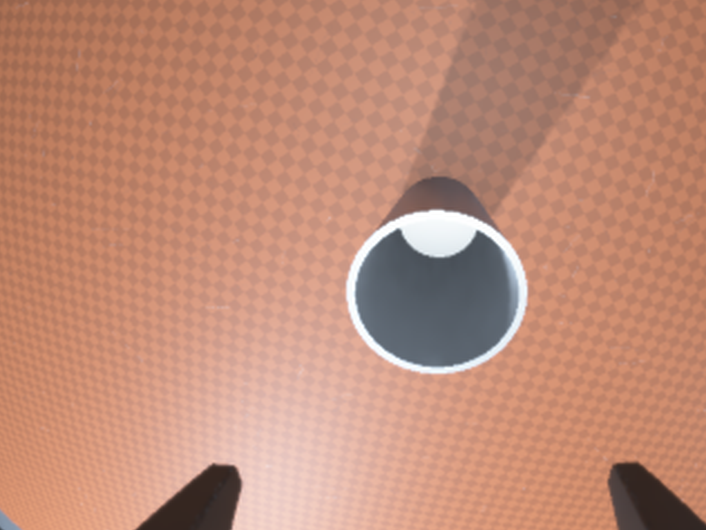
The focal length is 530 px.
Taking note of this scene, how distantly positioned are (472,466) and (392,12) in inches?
12.61

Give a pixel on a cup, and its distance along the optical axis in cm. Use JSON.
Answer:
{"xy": [436, 282], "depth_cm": 28.3}

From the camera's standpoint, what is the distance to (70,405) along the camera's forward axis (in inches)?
16.54

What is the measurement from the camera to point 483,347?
219 millimetres

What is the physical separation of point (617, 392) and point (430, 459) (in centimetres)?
15.0

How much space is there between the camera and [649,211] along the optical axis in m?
0.279

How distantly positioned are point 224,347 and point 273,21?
218mm

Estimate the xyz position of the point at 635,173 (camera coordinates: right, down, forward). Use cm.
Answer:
(16.3, -5.6, 27.2)

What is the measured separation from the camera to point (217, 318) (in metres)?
0.356

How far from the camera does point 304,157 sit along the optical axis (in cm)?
30.2

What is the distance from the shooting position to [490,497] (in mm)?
386

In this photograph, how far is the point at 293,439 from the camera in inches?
15.31

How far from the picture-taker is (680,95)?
249 mm

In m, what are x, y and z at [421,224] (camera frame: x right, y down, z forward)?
(0.039, -0.023, 0.303)
